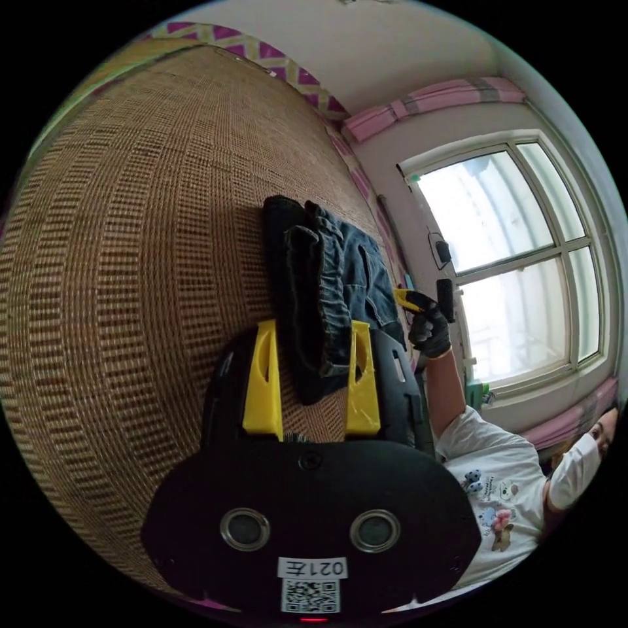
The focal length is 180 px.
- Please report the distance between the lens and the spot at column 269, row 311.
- Along the camera's viewing axis, the spot at column 269, row 311 is 0.167m out.
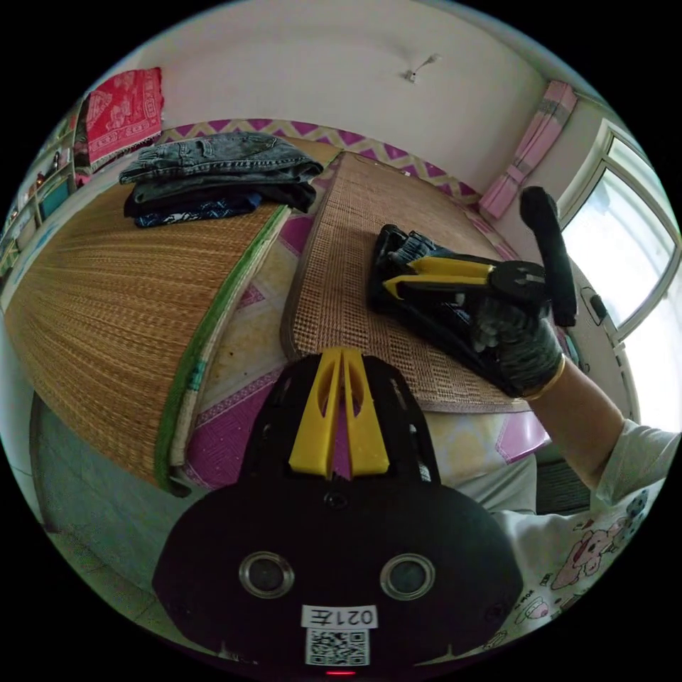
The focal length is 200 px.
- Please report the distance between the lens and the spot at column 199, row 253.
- Along the camera's viewing axis, the spot at column 199, row 253 is 0.235m out.
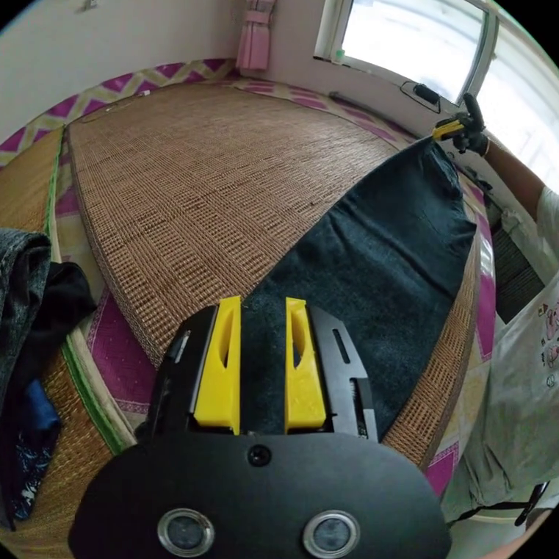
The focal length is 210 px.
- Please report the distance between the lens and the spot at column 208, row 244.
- Along the camera's viewing axis, the spot at column 208, row 244 is 0.255m out.
